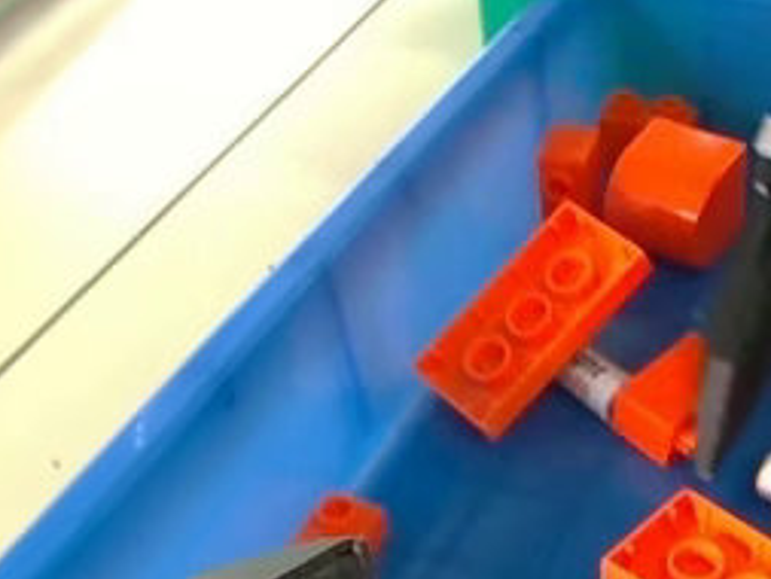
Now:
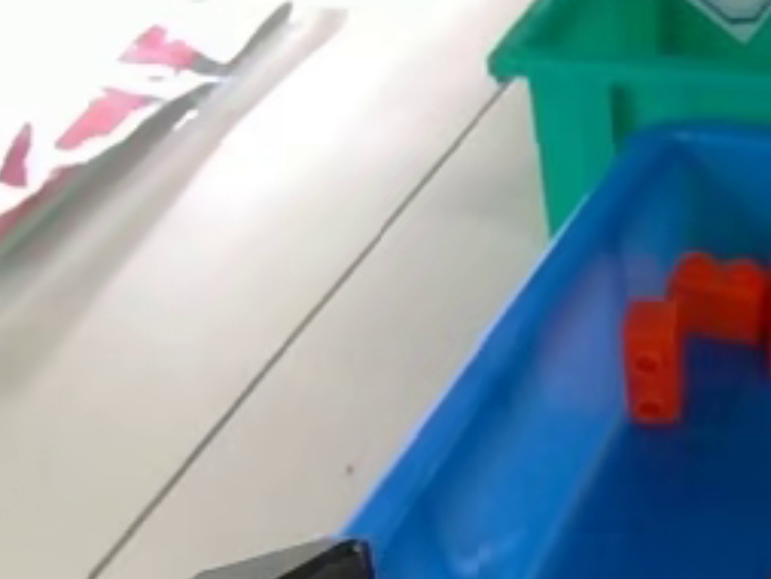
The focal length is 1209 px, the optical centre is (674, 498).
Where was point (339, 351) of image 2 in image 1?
[275, 162]
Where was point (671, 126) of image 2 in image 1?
out of view
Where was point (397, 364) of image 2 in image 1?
[329, 177]
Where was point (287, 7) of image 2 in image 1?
out of view
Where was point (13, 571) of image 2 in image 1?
out of view
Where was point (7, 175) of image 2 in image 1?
out of view
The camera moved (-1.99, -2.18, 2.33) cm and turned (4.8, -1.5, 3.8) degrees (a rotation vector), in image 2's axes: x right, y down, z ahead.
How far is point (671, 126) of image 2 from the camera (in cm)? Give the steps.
Match in image 1: out of view, so can't triangulate
Depth ≈ 34.8 cm
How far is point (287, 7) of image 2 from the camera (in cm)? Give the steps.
Match in image 1: out of view, so can't triangulate
Depth ≈ 58.2 cm
